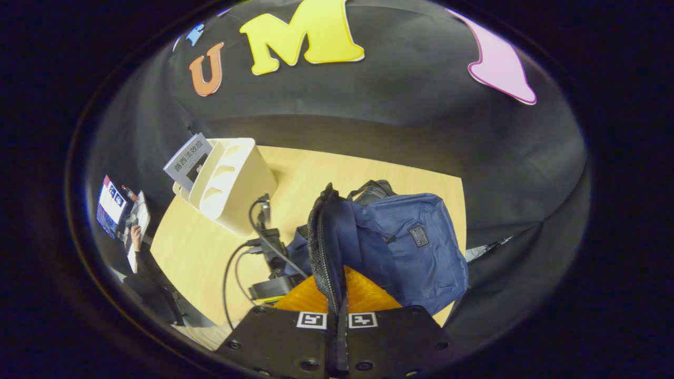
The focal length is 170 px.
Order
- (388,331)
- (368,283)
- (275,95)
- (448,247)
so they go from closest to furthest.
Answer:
1. (388,331)
2. (368,283)
3. (448,247)
4. (275,95)

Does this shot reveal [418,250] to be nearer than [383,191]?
Yes

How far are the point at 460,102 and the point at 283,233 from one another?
1.854 feet

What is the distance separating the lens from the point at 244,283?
0.391 meters

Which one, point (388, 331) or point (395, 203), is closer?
point (388, 331)

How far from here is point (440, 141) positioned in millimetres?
348

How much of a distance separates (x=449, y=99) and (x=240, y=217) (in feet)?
1.926

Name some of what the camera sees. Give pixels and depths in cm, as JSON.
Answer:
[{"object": "schoolbag", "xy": [405, 247], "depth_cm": 32.8}]

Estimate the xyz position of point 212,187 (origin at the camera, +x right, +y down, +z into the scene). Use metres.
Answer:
(-0.318, -0.055, 0.374)

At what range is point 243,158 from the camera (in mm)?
369

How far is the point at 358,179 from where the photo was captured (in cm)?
50.8

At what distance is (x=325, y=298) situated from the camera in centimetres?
9.0

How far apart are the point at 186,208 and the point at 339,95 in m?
0.798

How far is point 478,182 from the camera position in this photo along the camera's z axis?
0.376 metres

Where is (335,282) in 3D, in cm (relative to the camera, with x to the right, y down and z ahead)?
(0.2, 5.5, 9.9)

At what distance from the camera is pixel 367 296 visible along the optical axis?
3.57 inches

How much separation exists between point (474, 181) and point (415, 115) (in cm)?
28.6

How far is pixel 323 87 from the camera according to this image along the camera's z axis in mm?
340
